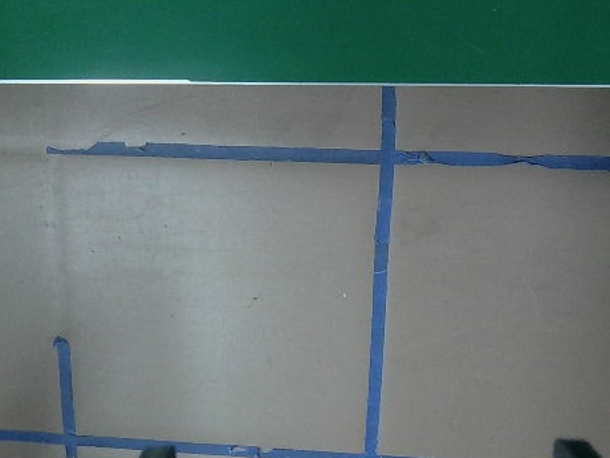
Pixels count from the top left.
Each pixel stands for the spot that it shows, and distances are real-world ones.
Please give distance of point <101, 283> from point <123, 329>. No need to be exact. Spell it out.
=> four centimetres
how far away is point <40, 363> from the camera in this shot
No need to be exact. Spell it out.
=> fifty centimetres
In the actual world, point <334, 97> is how far from point <169, 390>? No need to be exact. Spell it out.
=> twenty-six centimetres
How far does the camera sit from point <101, 283>? No need to be exact. Spell it out.
=> forty-eight centimetres
How far does the camera sit from point <169, 390>? No need to be exact. Spell it out.
=> forty-nine centimetres
What is the depth value of point <158, 144>? No need to be exact. Spell it out.
=> forty-five centimetres
